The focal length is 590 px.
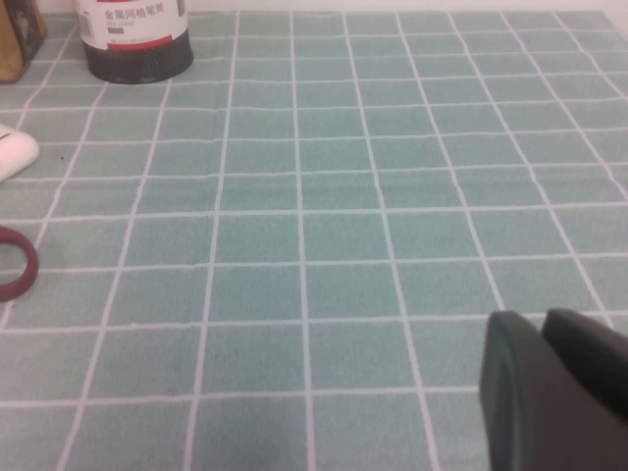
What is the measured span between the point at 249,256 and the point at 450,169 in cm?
15.2

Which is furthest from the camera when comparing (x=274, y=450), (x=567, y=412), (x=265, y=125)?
(x=265, y=125)

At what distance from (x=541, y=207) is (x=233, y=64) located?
26.6cm

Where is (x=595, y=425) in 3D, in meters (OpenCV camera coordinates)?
(0.036, 0.023, 0.075)

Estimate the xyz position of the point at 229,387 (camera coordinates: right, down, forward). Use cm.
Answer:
(-3.3, 6.3, 25.9)

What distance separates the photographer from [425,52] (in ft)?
1.668

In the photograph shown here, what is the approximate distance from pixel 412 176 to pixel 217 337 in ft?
0.566

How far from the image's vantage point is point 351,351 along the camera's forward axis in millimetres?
275

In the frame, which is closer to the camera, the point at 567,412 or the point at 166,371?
the point at 567,412

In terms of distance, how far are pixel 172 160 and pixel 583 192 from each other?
0.855ft

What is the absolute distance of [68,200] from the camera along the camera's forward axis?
349 mm

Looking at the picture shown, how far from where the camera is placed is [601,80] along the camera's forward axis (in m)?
0.482

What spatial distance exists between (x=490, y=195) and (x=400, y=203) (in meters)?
0.057

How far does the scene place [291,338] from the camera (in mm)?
279

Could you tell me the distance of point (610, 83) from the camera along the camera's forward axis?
1.574 ft

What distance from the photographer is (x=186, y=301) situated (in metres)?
0.294

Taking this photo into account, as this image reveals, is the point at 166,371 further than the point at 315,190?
No

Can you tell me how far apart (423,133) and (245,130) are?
125 mm

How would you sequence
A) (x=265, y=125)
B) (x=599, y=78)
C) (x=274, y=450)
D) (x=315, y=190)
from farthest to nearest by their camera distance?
(x=599, y=78) → (x=265, y=125) → (x=315, y=190) → (x=274, y=450)

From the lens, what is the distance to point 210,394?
25.6cm

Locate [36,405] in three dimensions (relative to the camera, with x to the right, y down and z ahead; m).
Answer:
(-0.113, 0.069, 0.250)

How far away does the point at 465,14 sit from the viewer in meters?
0.570

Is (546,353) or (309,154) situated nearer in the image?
(546,353)
